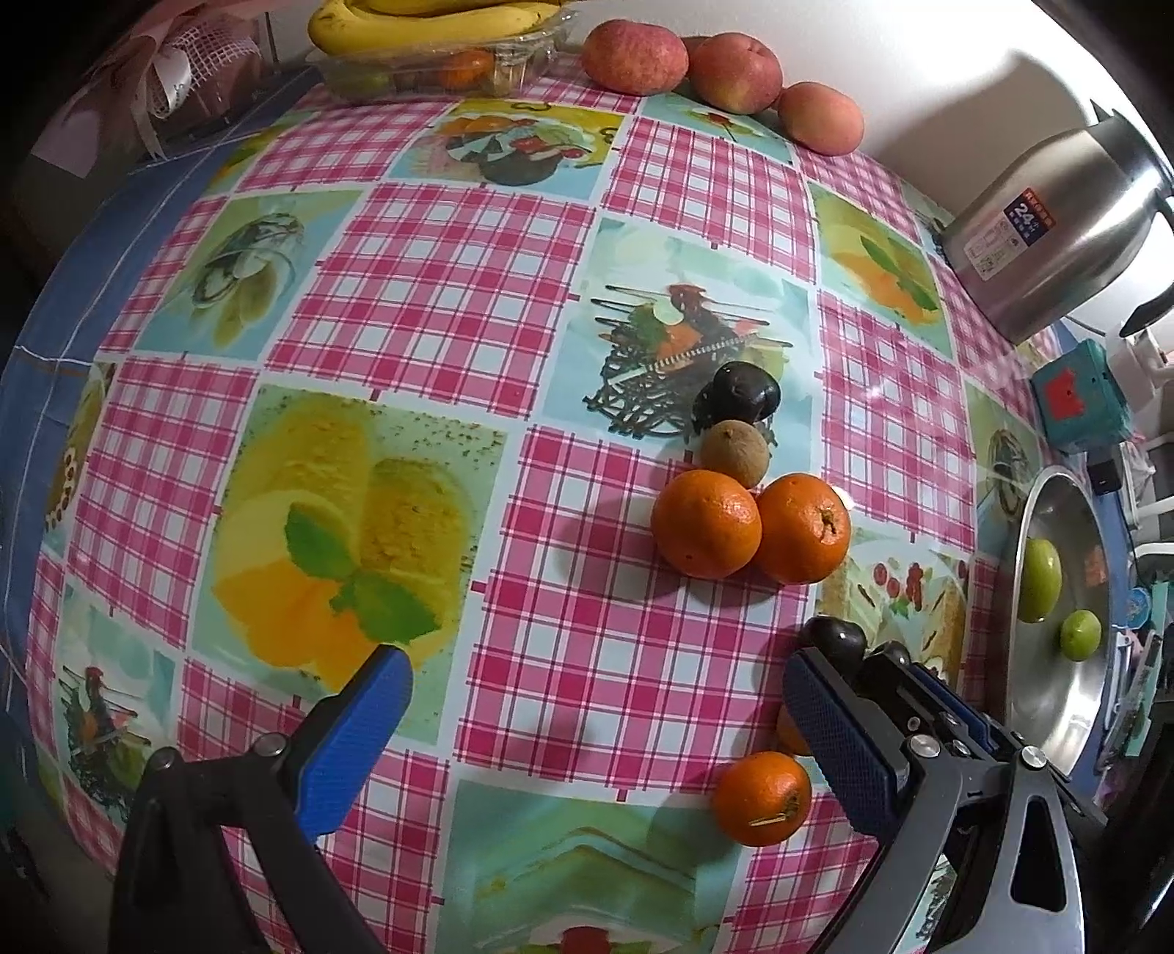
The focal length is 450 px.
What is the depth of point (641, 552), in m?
0.160
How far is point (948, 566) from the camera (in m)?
0.182
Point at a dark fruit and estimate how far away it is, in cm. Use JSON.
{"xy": [841, 641], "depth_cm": 14.3}
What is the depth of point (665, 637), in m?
0.155
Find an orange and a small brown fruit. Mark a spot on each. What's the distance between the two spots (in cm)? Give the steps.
Orange: pixel (706, 528), depth ≈ 13.2 cm
Small brown fruit: pixel (735, 448), depth ≈ 15.0 cm
Offset in the image plane ≈ 3.1 cm
Depth offset = 15.0 - 13.2 = 1.8 cm
Straight-line distance = √(offset in the image plane² + depth offset²) = √(3.1² + 1.8²) = 3.6 cm
